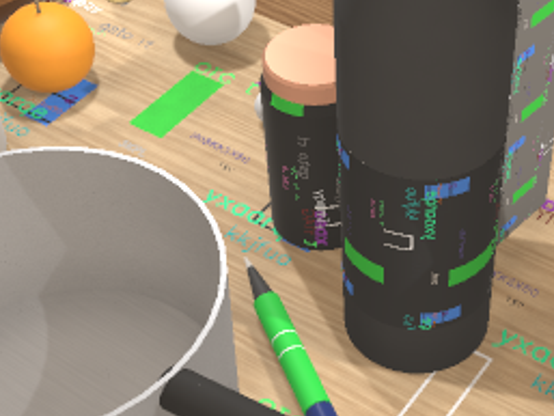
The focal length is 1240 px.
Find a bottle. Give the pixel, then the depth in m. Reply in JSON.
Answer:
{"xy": [421, 115], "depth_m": 0.577}

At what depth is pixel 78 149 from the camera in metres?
0.697

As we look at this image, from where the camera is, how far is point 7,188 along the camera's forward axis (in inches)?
28.06

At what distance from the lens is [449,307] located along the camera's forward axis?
67.6cm

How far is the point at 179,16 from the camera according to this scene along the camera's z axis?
2.994ft

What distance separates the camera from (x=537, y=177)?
30.65 inches

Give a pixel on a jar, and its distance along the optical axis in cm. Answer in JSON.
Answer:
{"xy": [302, 136], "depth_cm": 71.7}
